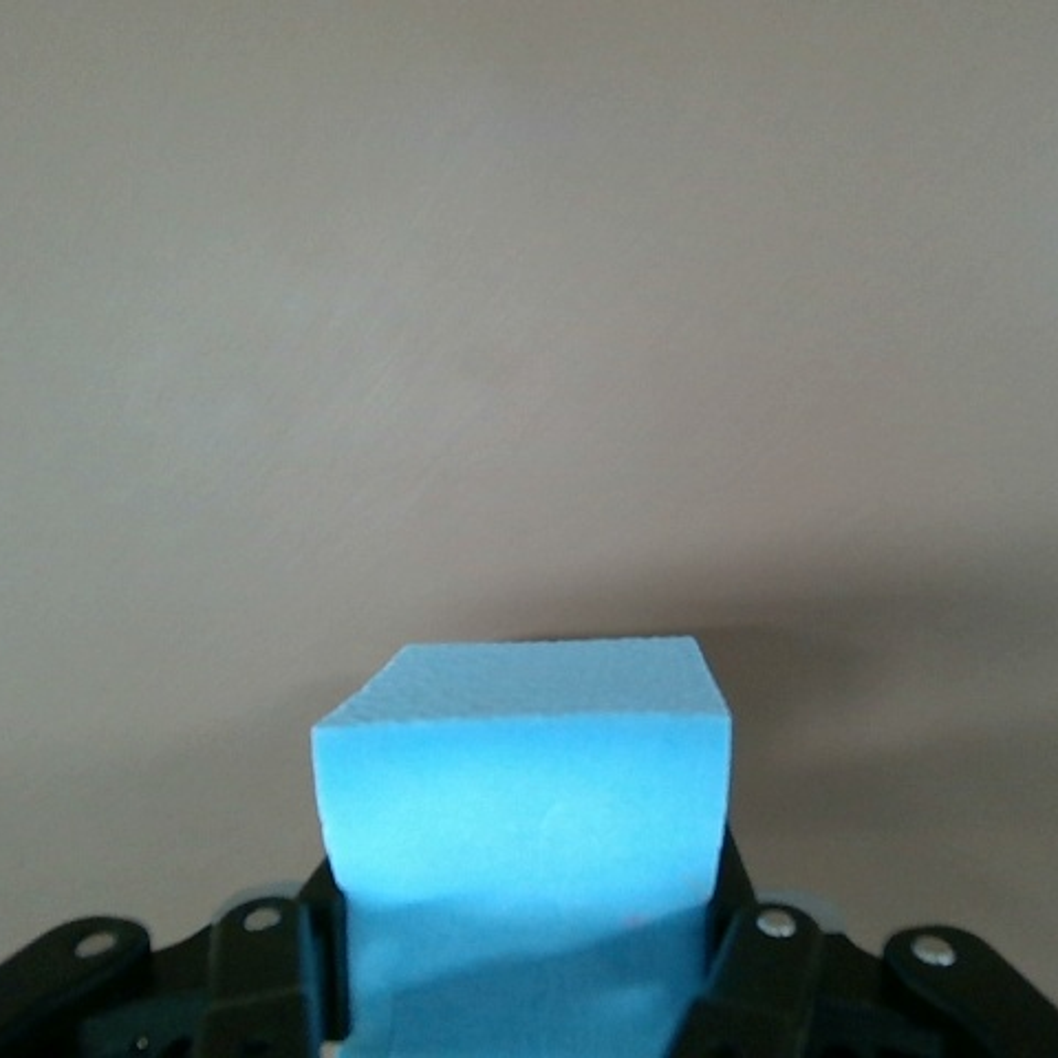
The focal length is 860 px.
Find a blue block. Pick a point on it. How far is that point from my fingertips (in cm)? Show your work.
Where the fingertips would meet: pixel (548, 842), depth ≈ 16.4 cm
Blue block: pixel (523, 794), depth ≈ 12.2 cm
Ahead = object depth − fingertip depth = 12.2 − 16.4 = -4.2 cm
Right of the fingertips ≈ -0.1 cm
Down from the fingertips ≈ -2.2 cm
Straight-line distance = √(ahead² + right² + down²) = √((-4.2)² + (-0.1)² + (-2.2)²) = 4.7 cm
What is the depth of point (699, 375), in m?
0.215
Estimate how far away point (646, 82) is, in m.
0.212
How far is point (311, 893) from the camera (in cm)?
12.4
